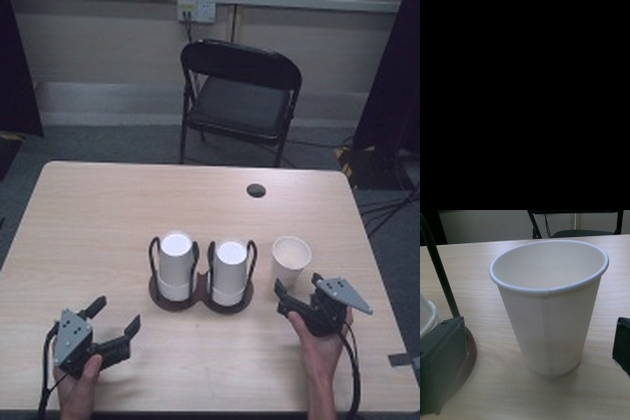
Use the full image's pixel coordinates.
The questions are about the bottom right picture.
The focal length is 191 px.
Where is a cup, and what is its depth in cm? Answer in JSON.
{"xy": [549, 304], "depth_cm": 10.1}
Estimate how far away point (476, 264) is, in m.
0.372
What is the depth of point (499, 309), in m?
0.244
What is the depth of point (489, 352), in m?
0.188
